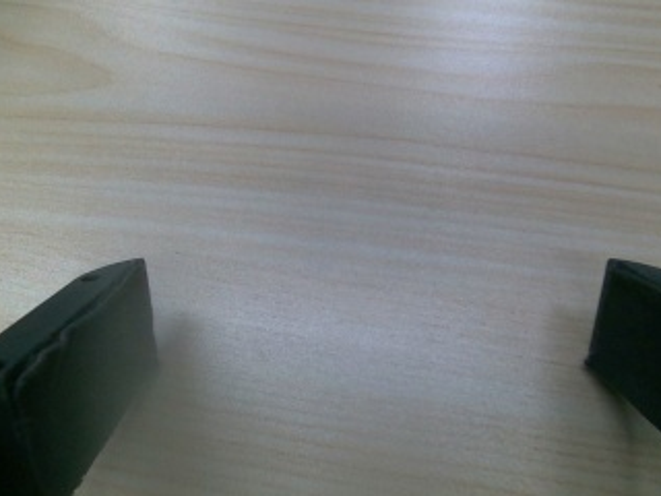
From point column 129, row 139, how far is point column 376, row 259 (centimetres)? Looks like 8 centimetres.
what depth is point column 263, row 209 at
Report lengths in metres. That's 0.11 metres.
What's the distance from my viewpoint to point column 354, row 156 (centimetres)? About 12 centimetres.
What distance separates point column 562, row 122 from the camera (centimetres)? Point column 562, row 122 sits about 13 centimetres away.
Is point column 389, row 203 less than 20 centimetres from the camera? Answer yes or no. Yes
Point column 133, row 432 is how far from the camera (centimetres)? The depth is 9 centimetres.
